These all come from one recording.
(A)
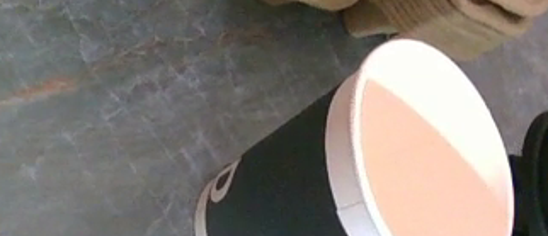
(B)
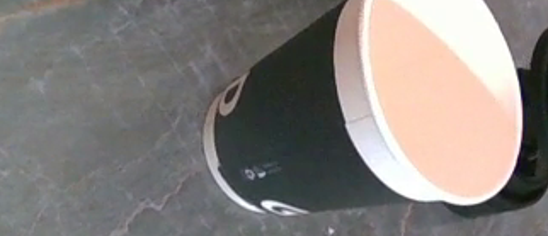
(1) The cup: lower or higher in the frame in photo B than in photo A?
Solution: higher
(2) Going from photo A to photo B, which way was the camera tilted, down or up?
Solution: down
